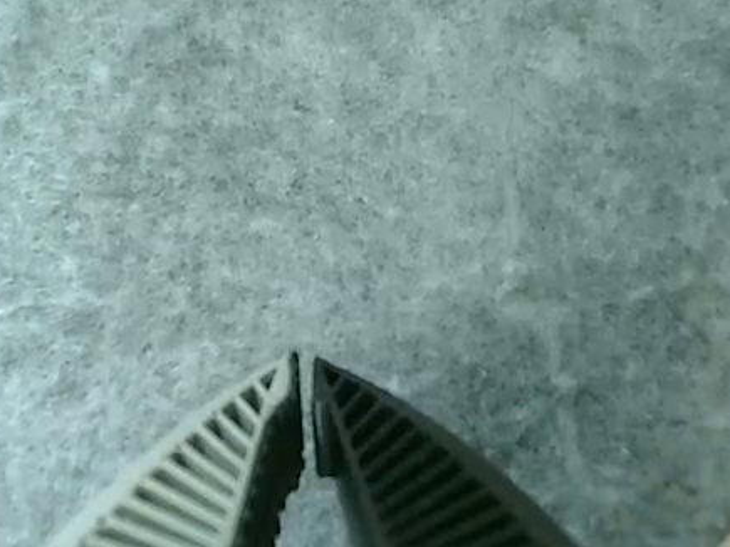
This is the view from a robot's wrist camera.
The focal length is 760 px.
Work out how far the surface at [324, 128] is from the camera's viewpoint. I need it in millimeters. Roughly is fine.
136

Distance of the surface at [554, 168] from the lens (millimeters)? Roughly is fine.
136

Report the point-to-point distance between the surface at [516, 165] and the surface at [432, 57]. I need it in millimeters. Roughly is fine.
25

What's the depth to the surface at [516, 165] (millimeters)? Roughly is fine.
136

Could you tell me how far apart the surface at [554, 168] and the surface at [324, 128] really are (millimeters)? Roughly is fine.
42

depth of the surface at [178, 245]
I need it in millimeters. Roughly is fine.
132

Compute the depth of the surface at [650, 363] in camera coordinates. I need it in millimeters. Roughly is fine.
131

